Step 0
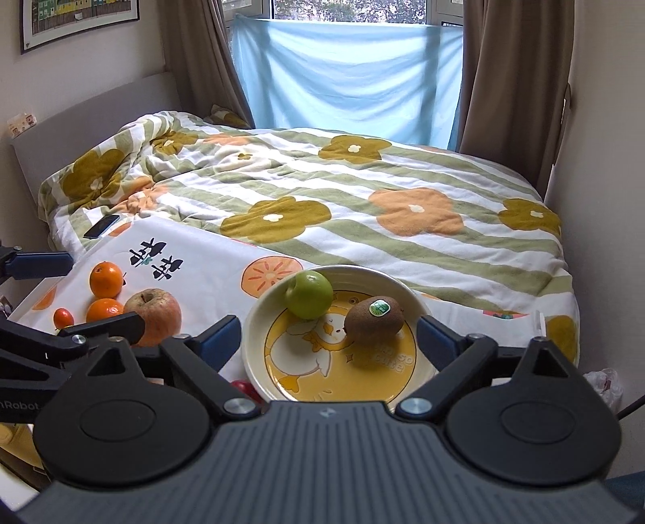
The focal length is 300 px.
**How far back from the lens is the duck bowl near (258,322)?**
31.3 cm

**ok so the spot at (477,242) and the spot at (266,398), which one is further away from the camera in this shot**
The spot at (477,242)

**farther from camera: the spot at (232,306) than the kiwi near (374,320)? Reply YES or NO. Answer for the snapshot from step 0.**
YES

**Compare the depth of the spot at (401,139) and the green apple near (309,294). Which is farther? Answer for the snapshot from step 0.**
The spot at (401,139)

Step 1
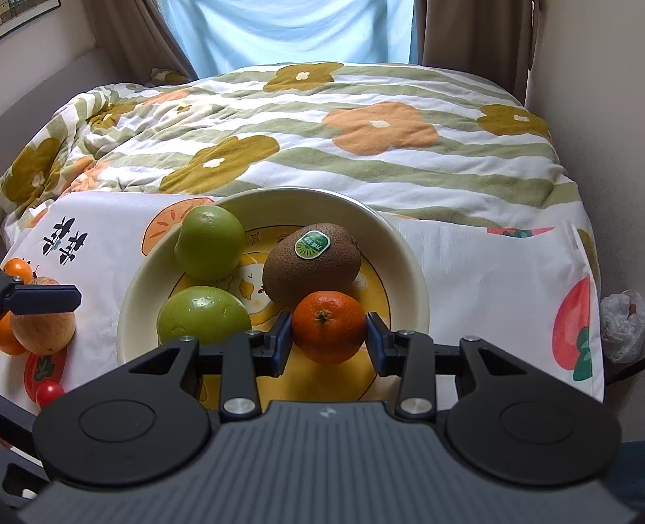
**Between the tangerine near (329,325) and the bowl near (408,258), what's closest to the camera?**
The tangerine

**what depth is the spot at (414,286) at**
16.7 cm

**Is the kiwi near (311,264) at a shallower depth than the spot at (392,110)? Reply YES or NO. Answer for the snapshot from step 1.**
YES

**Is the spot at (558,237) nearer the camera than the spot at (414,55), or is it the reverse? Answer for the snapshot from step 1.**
The spot at (558,237)

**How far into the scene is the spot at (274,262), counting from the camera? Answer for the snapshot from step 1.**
18.1 cm

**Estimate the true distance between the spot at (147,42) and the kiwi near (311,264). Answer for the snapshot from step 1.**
183.4 cm

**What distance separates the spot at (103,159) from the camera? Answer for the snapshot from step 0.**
88.0 cm

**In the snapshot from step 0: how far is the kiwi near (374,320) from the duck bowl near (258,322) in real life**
12.3 cm

